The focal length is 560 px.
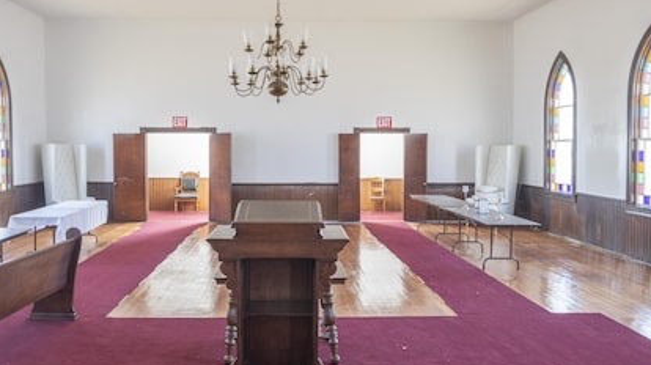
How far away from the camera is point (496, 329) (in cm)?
446

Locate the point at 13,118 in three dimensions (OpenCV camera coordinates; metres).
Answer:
(-5.07, -1.03, 8.75)

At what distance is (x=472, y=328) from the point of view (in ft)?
14.7

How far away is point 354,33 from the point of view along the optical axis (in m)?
10.4

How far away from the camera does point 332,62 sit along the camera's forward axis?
10353 mm

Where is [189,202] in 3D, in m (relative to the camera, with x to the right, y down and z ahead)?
(-3.03, 0.43, 12.30)

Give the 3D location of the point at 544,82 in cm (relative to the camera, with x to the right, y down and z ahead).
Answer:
(358, -165, 943)

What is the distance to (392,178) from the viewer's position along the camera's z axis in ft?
42.4

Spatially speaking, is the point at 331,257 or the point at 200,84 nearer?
the point at 331,257

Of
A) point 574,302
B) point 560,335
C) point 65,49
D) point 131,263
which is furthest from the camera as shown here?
point 65,49

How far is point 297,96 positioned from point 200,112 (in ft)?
6.00

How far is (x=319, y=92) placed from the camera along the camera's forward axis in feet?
34.3

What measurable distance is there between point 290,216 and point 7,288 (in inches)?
79.6

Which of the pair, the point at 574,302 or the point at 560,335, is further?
the point at 574,302

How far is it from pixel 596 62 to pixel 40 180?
29.7 ft

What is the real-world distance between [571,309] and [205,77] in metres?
7.35

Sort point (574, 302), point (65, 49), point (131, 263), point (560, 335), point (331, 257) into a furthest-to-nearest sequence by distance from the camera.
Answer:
point (65, 49) > point (131, 263) > point (574, 302) > point (560, 335) > point (331, 257)

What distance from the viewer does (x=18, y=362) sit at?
3.57 m

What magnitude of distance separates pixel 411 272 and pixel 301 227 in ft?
12.6

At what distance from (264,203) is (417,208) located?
7363mm

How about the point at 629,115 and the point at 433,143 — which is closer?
the point at 629,115

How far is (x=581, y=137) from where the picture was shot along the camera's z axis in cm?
836

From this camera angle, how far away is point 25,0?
8.55 m
